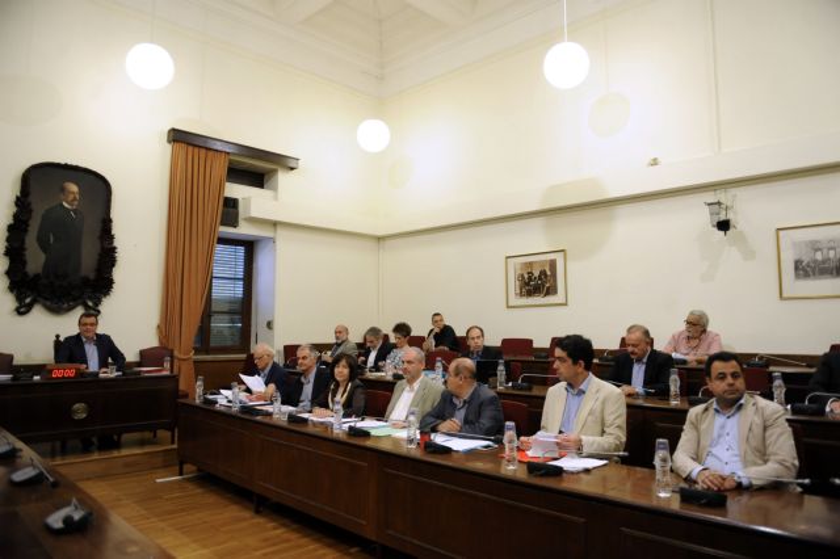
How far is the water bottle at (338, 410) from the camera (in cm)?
357.1
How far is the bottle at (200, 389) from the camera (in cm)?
496.5
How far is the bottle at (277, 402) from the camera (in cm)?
423.1
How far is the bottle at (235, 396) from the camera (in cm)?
443.1
